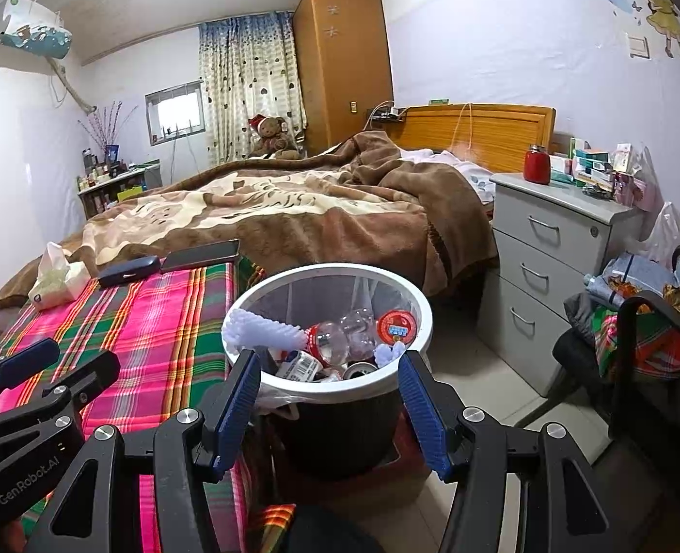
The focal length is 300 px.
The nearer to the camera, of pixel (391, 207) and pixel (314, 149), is pixel (391, 207).
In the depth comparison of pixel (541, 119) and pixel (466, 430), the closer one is pixel (466, 430).
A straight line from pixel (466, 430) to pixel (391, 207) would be 83.1 cm long.
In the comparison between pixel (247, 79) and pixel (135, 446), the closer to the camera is pixel (135, 446).
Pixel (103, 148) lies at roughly 196.0 cm from the camera.
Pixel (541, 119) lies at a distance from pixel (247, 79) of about 240.5 cm.
